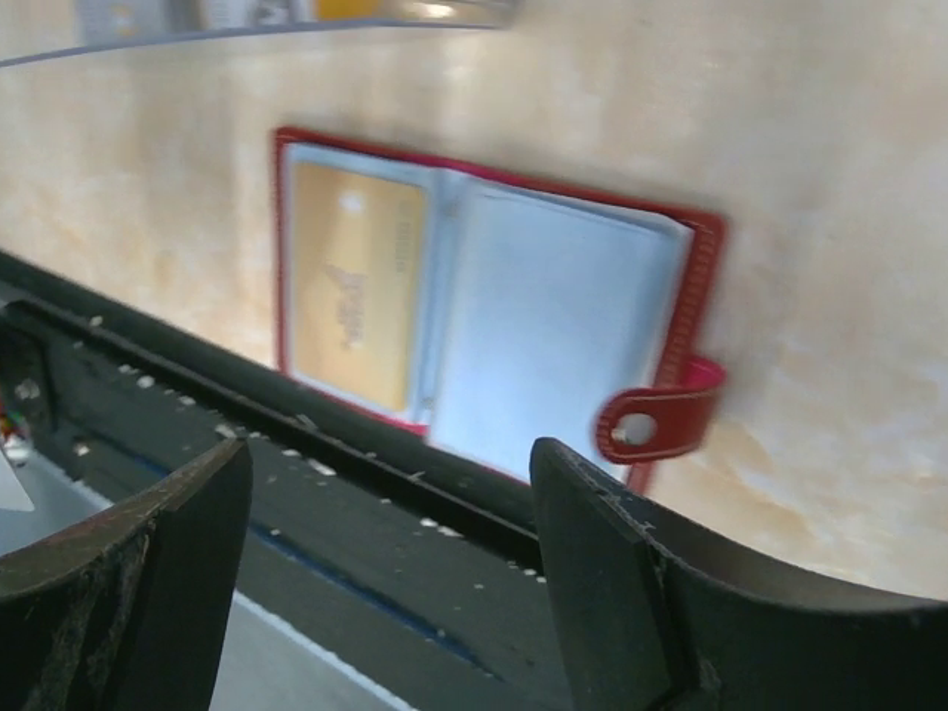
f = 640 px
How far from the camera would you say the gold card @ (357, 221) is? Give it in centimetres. 22.1 cm
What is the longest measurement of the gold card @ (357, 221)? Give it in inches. 3.3 in
